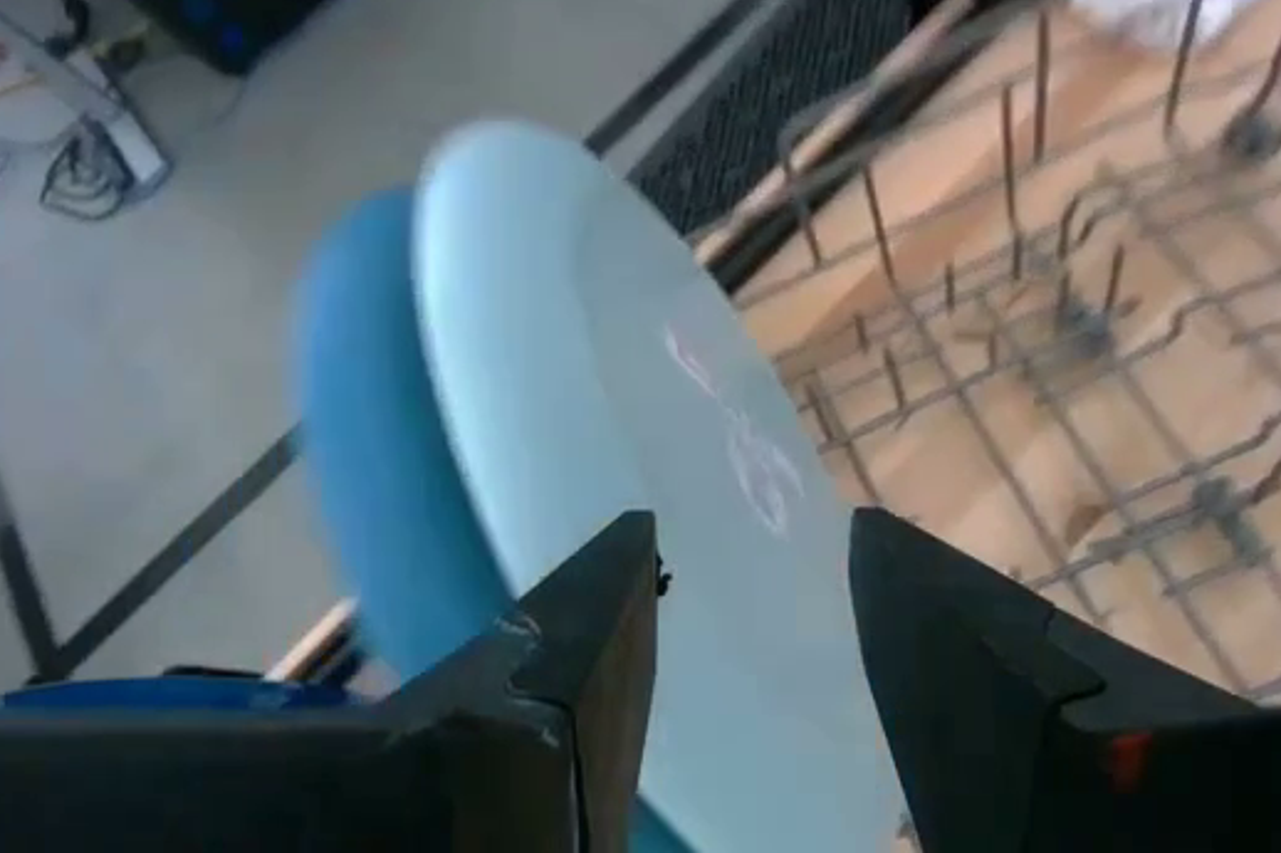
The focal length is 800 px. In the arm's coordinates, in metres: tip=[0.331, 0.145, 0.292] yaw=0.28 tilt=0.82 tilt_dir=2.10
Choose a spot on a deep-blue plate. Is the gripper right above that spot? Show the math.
Deep-blue plate: at (384, 471)
Spot straight below the gripper: (874, 720)
Offset right in the image ≈ -0.078 m
Offset up in the image ≈ 0.029 m
Image right, in the arm's axes = (cos(yaw), sin(yaw)) = (cos(0.28), sin(0.28)) = (0.961, 0.276)
Image up, in the arm's axes = (-sin(yaw), cos(yaw)) = (-0.276, 0.961)
Move = offset right * image right + offset up * image up = -0.078 * (0.961, 0.276) + 0.029 * (-0.276, 0.961) = (-0.083, 0.006) m
Target = tip + move = (0.331, 0.145) + (-0.083, 0.006) = (0.248, 0.151) m
Distance to move = sqrt((-0.083)^2 + 0.006^2) = 0.083 m
Lined up (within 0.02 m)? 0.083 >= 0.02, so no
